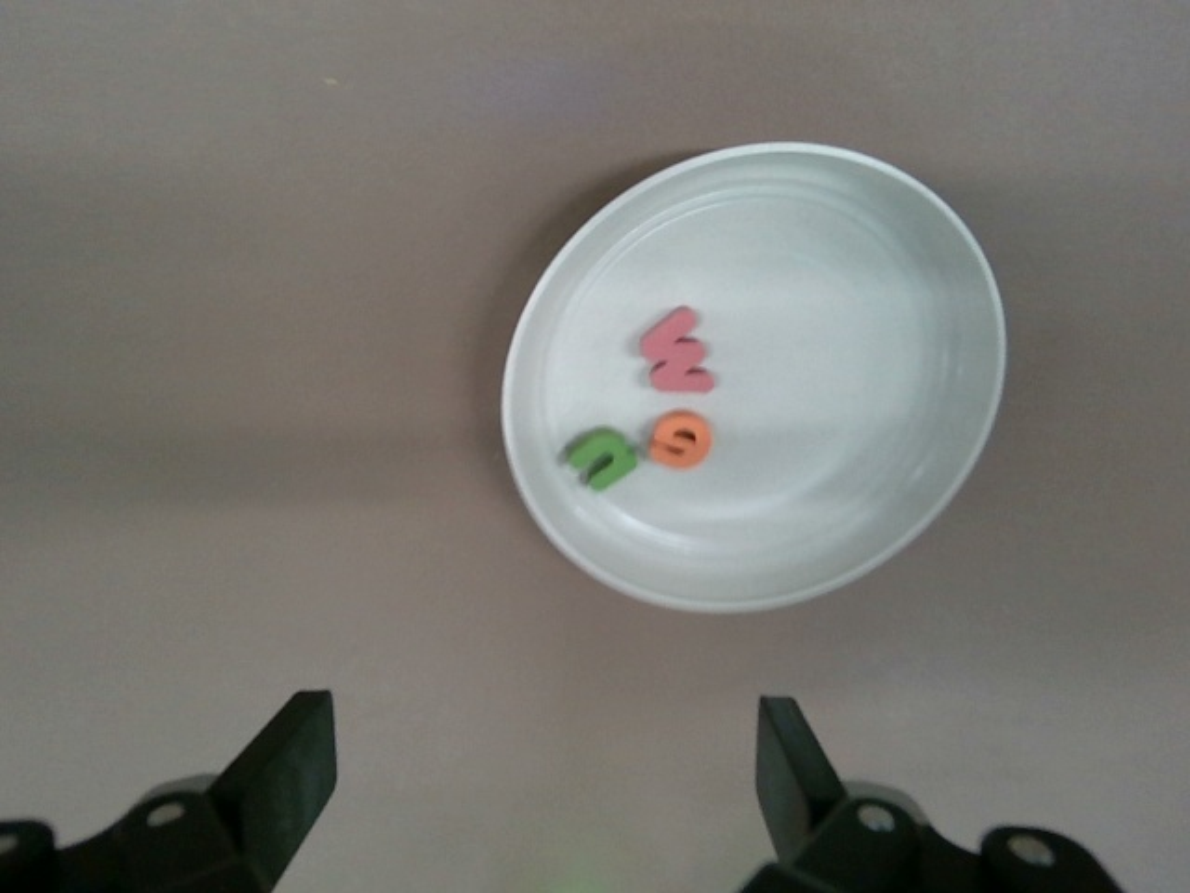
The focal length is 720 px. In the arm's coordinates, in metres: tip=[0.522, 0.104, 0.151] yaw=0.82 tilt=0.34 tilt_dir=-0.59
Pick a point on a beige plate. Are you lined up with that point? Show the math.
Beige plate: at (912, 505)
Going straight down, the gripper lands at: (548, 436)
Error right in the picture ≈ 0.159 m
Error up in the picture ≈ -0.037 m
Picture right, in the arm's axes = (cos(yaw), sin(yaw)) = (cos(0.82), sin(0.82)) = (0.682, 0.731)
Picture up, in the arm's axes = (-sin(yaw), cos(yaw)) = (-0.731, 0.682)
Move = error right · picture right + error up · picture up = 0.159 · (0.682, 0.731) + (-0.037) · (-0.731, 0.682) = (0.135, 0.091) m
Target = tip + move = (0.522, 0.104) + (0.135, 0.091) = (0.657, 0.195) m
Length of the move = √(0.135² + 0.091²) = 0.163 m
Lined up (within 0.02 m)? 0.163 ≥ 0.02, so no
